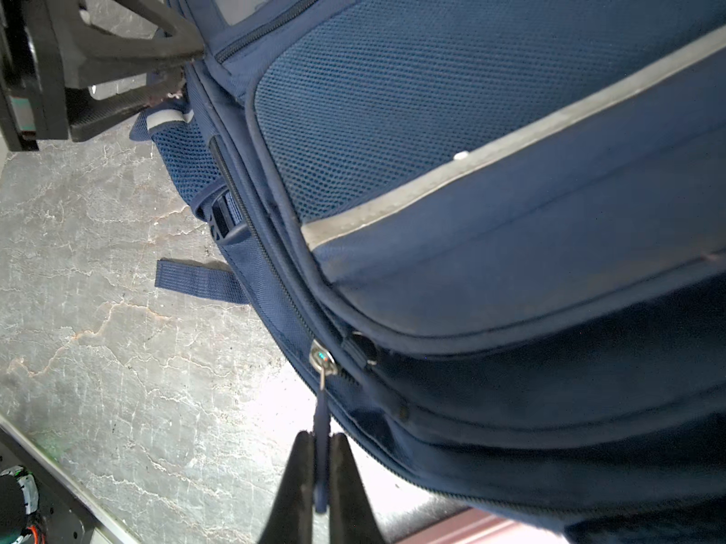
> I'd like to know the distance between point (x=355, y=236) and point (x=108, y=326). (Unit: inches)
12.6 inches
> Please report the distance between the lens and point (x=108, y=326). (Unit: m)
0.282 metres
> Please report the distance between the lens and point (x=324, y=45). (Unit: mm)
129 millimetres
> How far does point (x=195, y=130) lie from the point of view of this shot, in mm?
172 millimetres
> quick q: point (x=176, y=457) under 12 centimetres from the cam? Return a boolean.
False
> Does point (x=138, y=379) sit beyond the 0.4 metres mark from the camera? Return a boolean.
False
